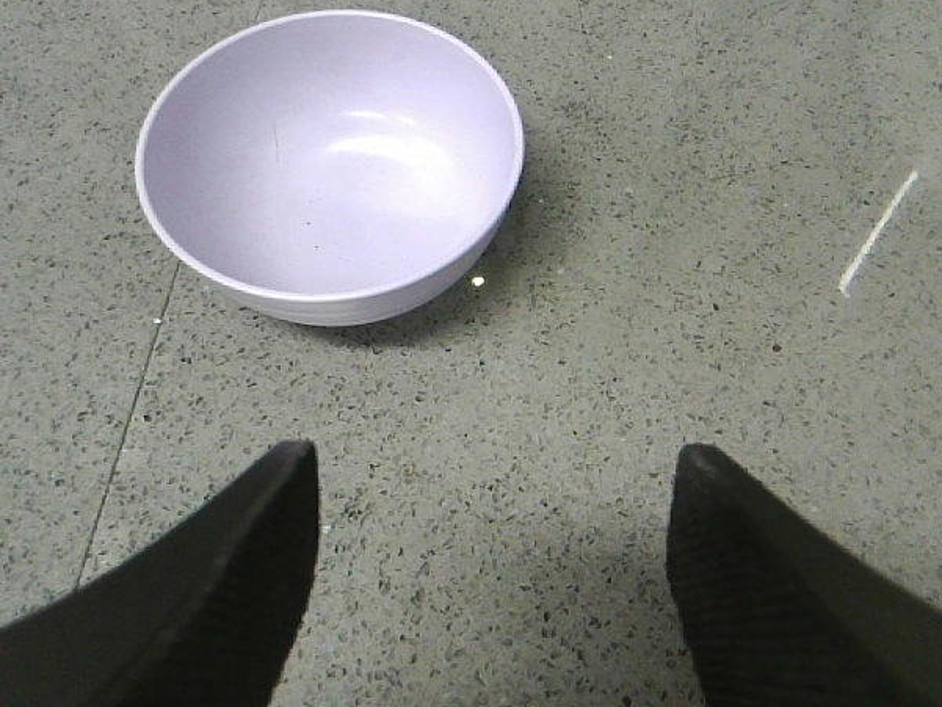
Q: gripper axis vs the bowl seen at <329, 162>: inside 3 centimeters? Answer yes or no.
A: No.
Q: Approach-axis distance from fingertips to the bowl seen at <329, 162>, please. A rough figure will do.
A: 9 inches or so.
